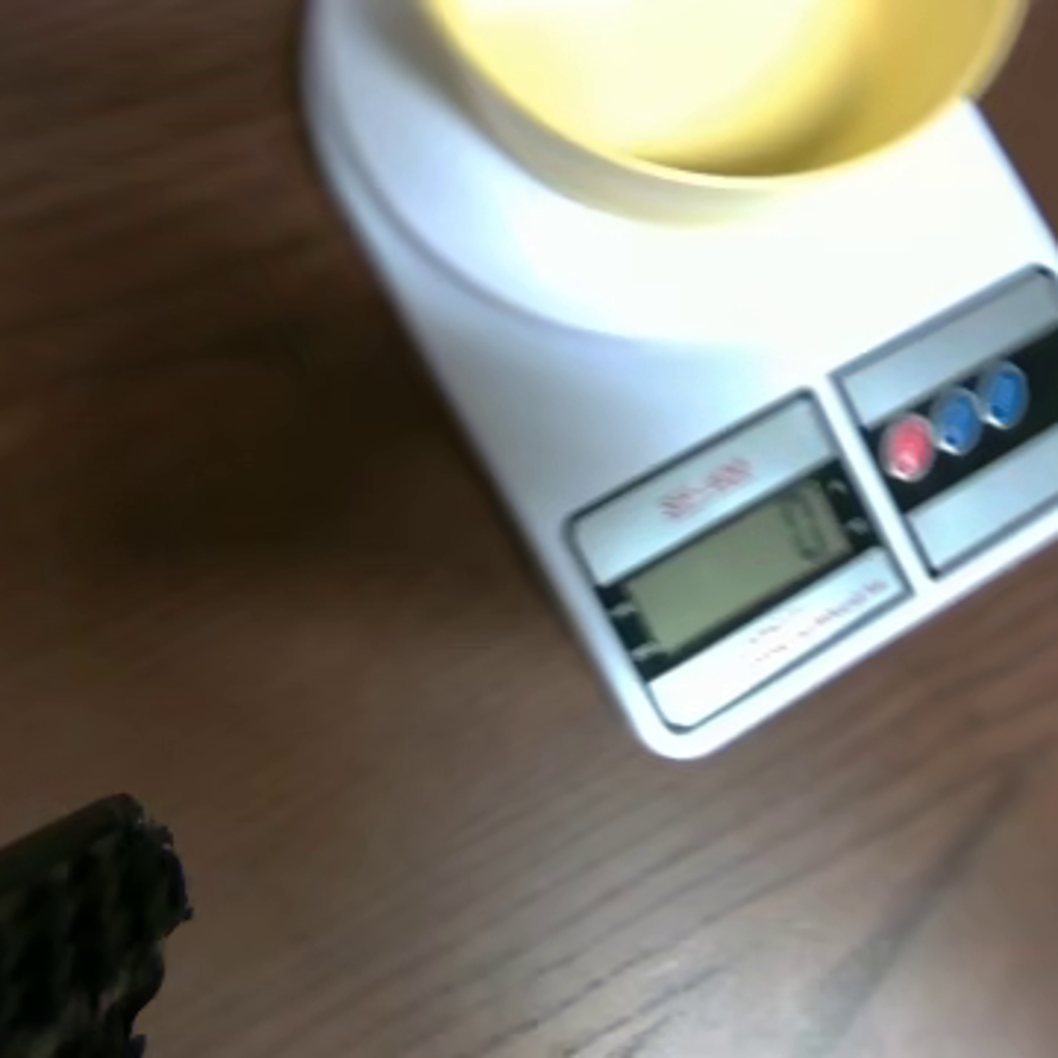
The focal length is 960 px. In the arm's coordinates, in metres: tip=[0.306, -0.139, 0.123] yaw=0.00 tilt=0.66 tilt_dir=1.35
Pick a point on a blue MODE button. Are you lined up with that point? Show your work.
Blue MODE button: pixel (1006, 383)
Where the gripper would land if it went straight down: (537, 774)
Offset right in the picture: about 0.111 m
Offset up in the picture: about 0.095 m
Picture right, in the arm's axes = (cos(yaw), sin(yaw)) = (cos(0.00), sin(0.00)) = (1.000, 0.000)
Picture up, in the arm's axes = (-sin(yaw), cos(yaw)) = (0.000, 1.000)
Move = offset right * picture right + offset up * picture up = 0.111 * (1.000, 0.000) + 0.095 * (0.000, 1.000) = (0.111, 0.095) m
Target = tip + move = (0.306, -0.139) + (0.111, 0.095) = (0.417, -0.044) m
Length of the move = sqrt(0.111^2 + 0.095^2) = 0.146 m
Lined up (within 0.02 m)? 0.146 >= 0.02, so no
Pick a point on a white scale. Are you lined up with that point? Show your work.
White scale: pixel (792, 398)
Where the gripper would land if it went straight down: (537, 774)
Offset right in the picture: about 0.054 m
Offset up in the picture: about 0.087 m
Picture right, in the arm's axes = (cos(yaw), sin(yaw)) = (cos(0.00), sin(0.00)) = (1.000, 0.000)
Picture up, in the arm's axes = (-sin(yaw), cos(yaw)) = (0.000, 1.000)
Move = offset right * picture right + offset up * picture up = 0.054 * (1.000, 0.000) + 0.087 * (0.000, 1.000) = (0.054, 0.087) m
Target = tip + move = (0.306, -0.139) + (0.054, 0.087) = (0.360, -0.052) m
Length of the move = sqrt(0.054^2 + 0.087^2) = 0.102 m
Lined up (within 0.02 m)? 0.102 >= 0.02, so no
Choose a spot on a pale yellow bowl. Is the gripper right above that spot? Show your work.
Pale yellow bowl: pixel (674, 104)
Where the gripper would land if it went straight down: (537, 774)
Offset right in the picture: about 0.022 m
Offset up in the picture: about 0.145 m
Picture right, in the arm's axes = (cos(yaw), sin(yaw)) = (cos(0.00), sin(0.00)) = (1.000, 0.000)
Picture up, in the arm's axes = (-sin(yaw), cos(yaw)) = (0.000, 1.000)
Move = offset right * picture right + offset up * picture up = 0.022 * (1.000, 0.000) + 0.145 * (0.000, 1.000) = (0.022, 0.145) m
Target = tip + move = (0.306, -0.139) + (0.022, 0.145) = (0.328, 0.006) m
Length of the move = sqrt(0.022^2 + 0.145^2) = 0.147 m
Lined up (within 0.02 m)? 0.147 >= 0.02, so no
